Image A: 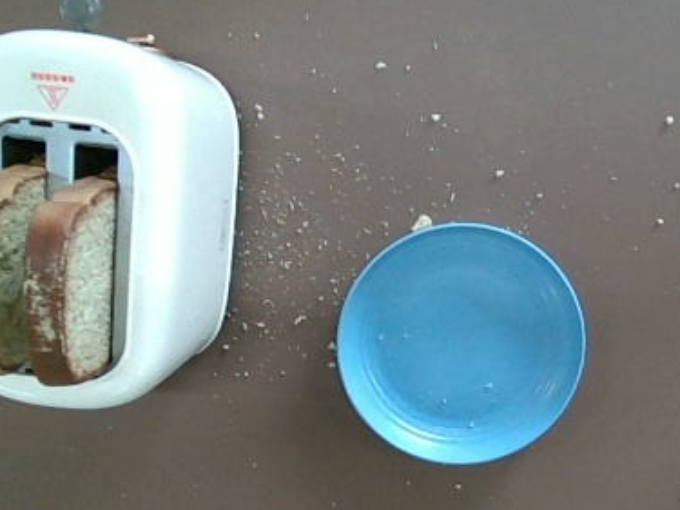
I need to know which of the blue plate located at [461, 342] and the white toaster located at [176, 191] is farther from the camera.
The blue plate.
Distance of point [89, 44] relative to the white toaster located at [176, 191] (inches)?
3.6 inches.
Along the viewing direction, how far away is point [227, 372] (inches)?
23.2 inches.
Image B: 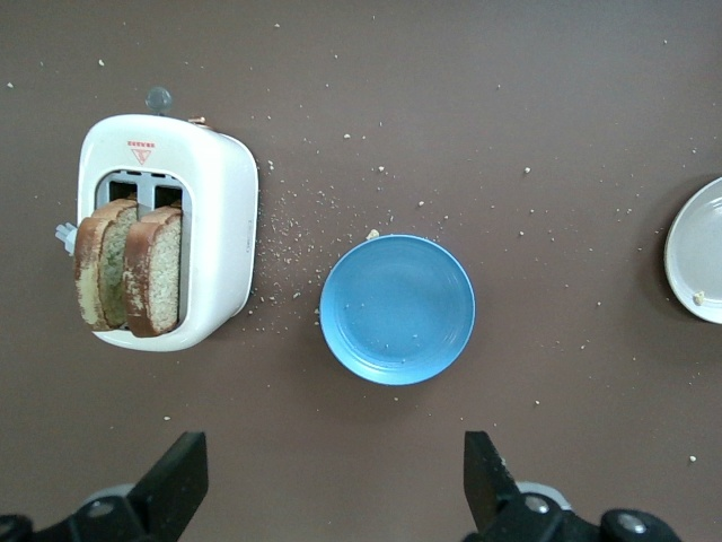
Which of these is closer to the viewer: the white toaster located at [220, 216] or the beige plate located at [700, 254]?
The white toaster.
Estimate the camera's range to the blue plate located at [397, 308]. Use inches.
22.5 inches.
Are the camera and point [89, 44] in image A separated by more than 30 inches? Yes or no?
No.
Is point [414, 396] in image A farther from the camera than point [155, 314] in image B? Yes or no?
Yes.
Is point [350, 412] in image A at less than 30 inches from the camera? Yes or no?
Yes.
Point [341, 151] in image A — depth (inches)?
22.0 inches.
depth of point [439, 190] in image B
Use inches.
21.6 inches.
